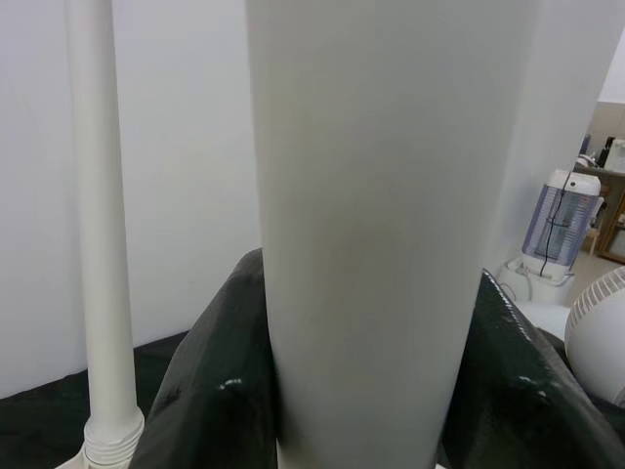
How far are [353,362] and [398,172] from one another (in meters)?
0.03

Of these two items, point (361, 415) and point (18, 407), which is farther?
point (18, 407)

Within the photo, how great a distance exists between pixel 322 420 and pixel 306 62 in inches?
2.10

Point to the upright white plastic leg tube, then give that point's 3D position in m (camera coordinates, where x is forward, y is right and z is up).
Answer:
(376, 245), at (0.056, 0.009, -0.002)

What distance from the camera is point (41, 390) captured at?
49.9 centimetres

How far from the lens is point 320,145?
60 mm

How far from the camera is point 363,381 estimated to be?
0.06m

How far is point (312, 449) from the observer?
0.06m

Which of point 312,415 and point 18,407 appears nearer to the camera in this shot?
point 312,415

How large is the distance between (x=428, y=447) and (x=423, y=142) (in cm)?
4.8

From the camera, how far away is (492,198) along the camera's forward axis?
0.06 m

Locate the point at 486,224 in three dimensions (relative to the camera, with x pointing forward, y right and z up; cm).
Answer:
(6.0, 2.6, 0.1)

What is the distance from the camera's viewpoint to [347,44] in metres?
0.06

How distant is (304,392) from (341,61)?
0.05m

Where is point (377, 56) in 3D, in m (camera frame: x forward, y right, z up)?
(0.055, 0.009, 0.025)

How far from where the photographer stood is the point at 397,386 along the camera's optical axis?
0.06 metres

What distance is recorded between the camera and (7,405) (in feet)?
1.55
